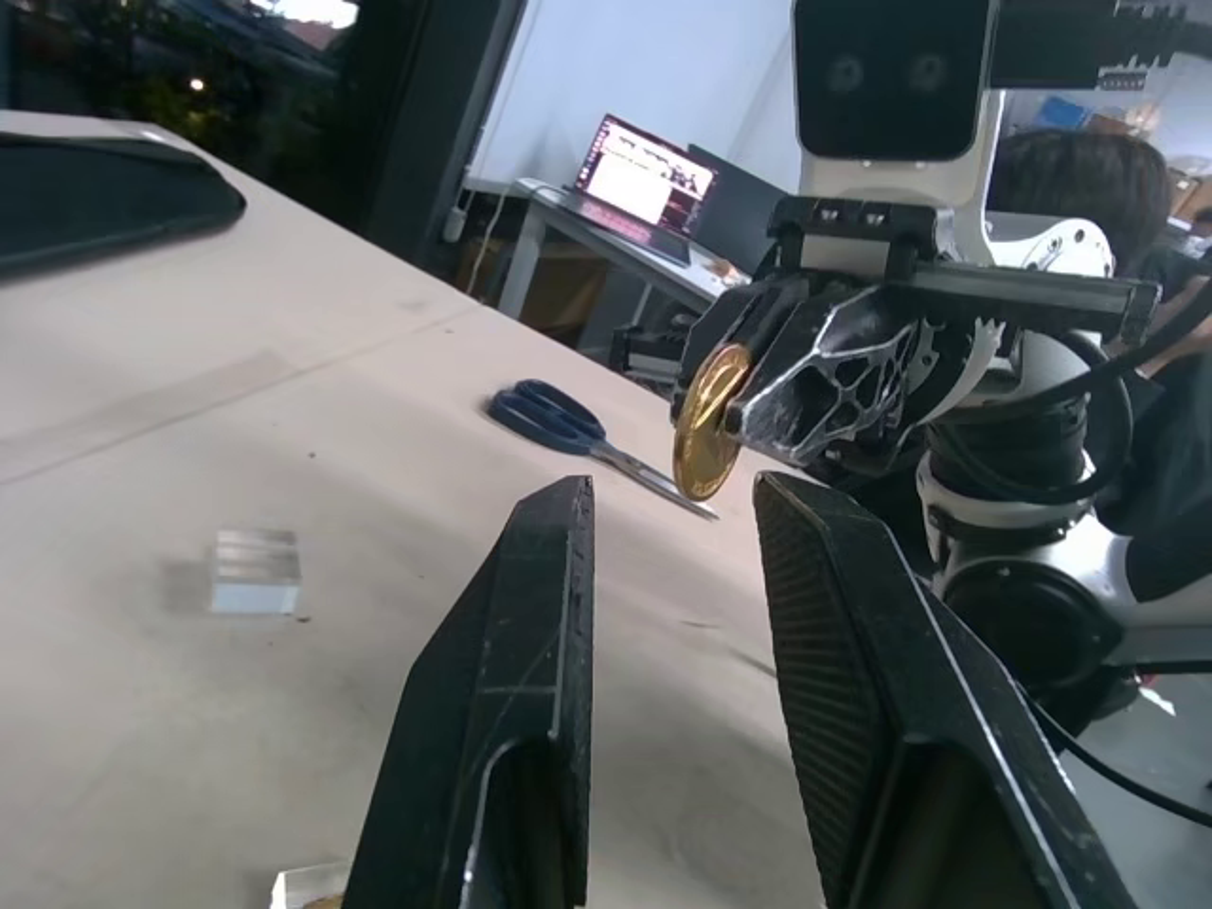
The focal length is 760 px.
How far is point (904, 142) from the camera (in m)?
0.17
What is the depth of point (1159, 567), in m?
0.29
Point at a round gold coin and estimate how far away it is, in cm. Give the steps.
Location: (705, 453)
Edge pixels: (699, 501), (720, 349)
Size in pixels = √((720 - 699)² + (501 - 349)²) = 153 px
Physical size ≈ 2.3 cm
Depth = focal length × physical size / size in pixels = 760 × 2.3 / 153 = 11.4 cm
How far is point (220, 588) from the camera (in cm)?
27.1
